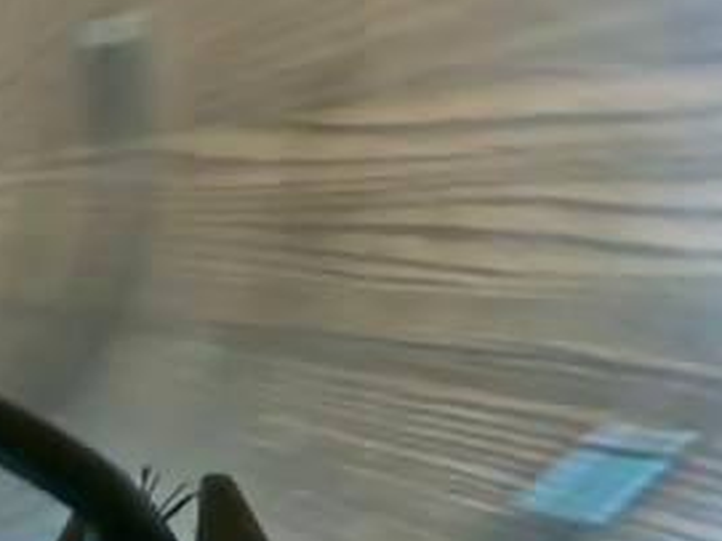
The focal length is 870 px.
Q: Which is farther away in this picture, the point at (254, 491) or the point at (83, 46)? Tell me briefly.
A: the point at (83, 46)
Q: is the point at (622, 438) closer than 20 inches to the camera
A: Yes.
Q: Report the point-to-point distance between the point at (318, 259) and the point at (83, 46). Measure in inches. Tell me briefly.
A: Straight line: 6.7 inches.
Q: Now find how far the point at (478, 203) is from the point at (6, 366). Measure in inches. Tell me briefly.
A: Looks like 11.4 inches.
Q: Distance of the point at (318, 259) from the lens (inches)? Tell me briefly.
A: It's roughly 11.4 inches from the lens.
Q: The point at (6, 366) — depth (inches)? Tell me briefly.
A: About 17.0 inches.
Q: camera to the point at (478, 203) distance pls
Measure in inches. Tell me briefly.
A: Looks like 9.9 inches.
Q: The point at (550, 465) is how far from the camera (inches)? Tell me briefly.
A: It's roughly 9.6 inches from the lens.
